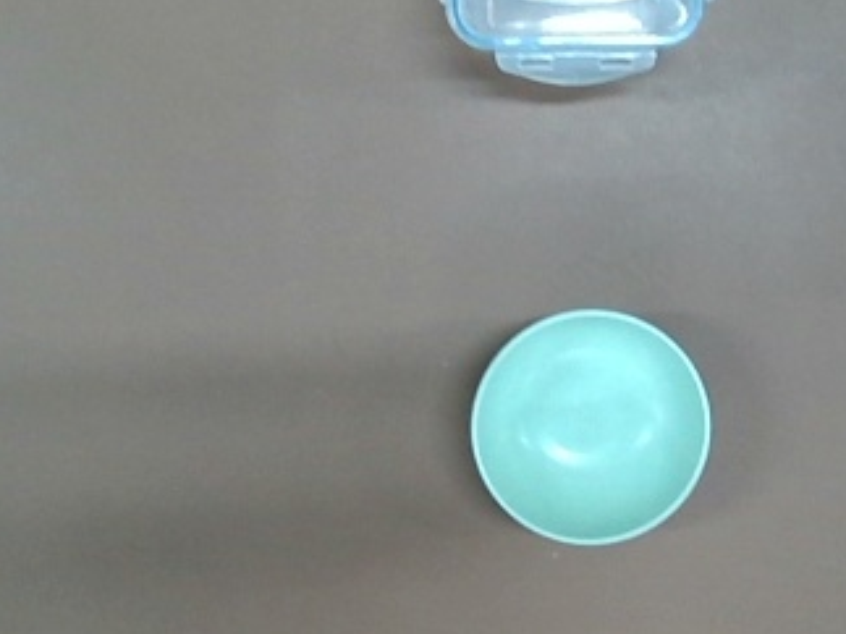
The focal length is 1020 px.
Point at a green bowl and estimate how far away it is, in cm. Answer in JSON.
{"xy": [590, 410], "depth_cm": 61.4}
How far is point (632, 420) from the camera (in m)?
0.615
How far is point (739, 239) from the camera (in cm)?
60.2
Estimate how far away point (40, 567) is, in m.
0.630
